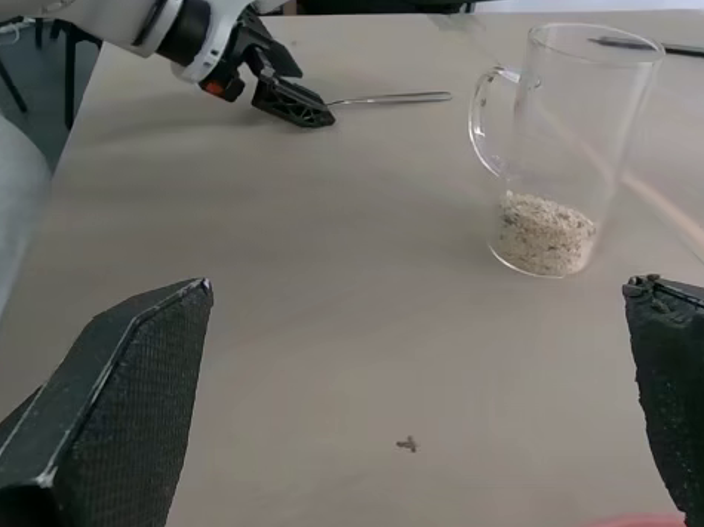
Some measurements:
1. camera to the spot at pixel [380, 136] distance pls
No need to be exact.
roughly 17 inches
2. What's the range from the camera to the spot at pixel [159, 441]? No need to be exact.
roughly 3 inches
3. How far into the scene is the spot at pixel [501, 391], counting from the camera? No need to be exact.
roughly 10 inches
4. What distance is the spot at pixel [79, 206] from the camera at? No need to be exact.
roughly 14 inches
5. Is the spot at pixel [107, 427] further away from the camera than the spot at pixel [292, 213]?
no
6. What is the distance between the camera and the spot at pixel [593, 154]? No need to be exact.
roughly 11 inches
